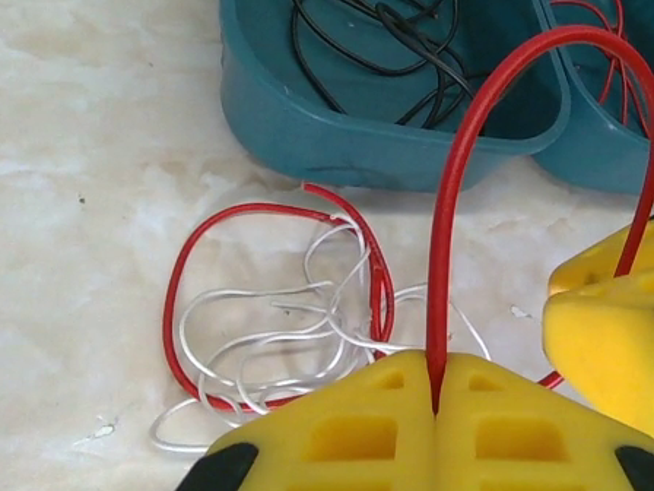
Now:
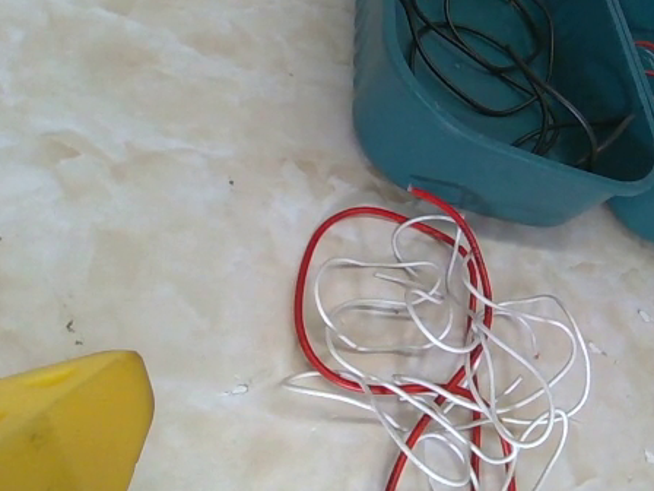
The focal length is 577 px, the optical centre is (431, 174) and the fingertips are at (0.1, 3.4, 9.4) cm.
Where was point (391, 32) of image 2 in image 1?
[231, 24]
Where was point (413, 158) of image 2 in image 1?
[291, 150]
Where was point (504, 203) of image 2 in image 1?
[407, 176]
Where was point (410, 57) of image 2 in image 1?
[292, 26]
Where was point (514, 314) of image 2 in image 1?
[424, 296]
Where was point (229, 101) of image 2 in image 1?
[75, 107]
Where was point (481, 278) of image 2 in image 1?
[381, 268]
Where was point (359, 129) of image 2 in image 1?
[229, 120]
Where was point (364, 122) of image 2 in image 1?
[231, 114]
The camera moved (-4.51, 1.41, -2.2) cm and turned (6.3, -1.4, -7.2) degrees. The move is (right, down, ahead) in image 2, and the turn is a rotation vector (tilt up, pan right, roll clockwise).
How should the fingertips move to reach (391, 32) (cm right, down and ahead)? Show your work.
Same point in image 1: (231, 24)
Lens distortion: small
Corrected for the turn = (231, 24) rotated by (-6.3, 1.4, 7.2) degrees = (267, 69)
Disparity in x = 267 - 391 = -124 px
Pixels from centre = 267 - 431 = -164 px
Depth = (focal length * move right - pixels from centre * move ahead) / disparity = (577 * (-4.51) - (-164) * (-2.2)) / (-124) = (-2602.27 - 360.8) / (-124) = -2963.07 / (-124) = 23.9 cm
Right of the camera = (x - centre x) * depth / focal length = (391 - 431) * 23.9 / 577 = -1.7 cm
Down from the camera = (y - centre y) * depth / focal length = (32 - 174) * 23.9 / 577 = -5.9 cm
From the fingertips = (right, down, depth) - fingertips = (-1.7, -5.9, 23.9) - (0.1, 3.4, 9.4) = (-1.8, -9.3, 14.5) cm
Between the fingers? no
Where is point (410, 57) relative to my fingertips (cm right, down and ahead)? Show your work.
Same point in image 1: (292, 26)
Lens distortion: small
Corrected for the turn = (292, 26) rotated by (-6.3, 1.4, 7.2) degrees = (325, 78)
Disparity in x = 325 - 410 = -85 px
Pixels from centre = 325 - 431 = -106 px
Depth = (focal length * move right - pixels from centre * move ahead) / disparity = (577 * (-4.51) - (-106) * (-2.2)) / (-85) = (-2602.27 - 233.2) / (-85) = -2835.47 / (-85) = 33.4 cm
Right of the camera = (x - centre x) * depth / focal length = (410 - 431) * 33.4 / 577 = -1.2 cm
Down from the camera = (y - centre y) * depth / focal length = (57 - 174) * 33.4 / 577 = -6.8 cm
From the fingertips = (right, down, depth) - fingertips = (-1.2, -6.8, 33.4) - (0.1, 3.4, 9.4) = (-1.3, -10.2, 24.0) cm
Between the fingers? no
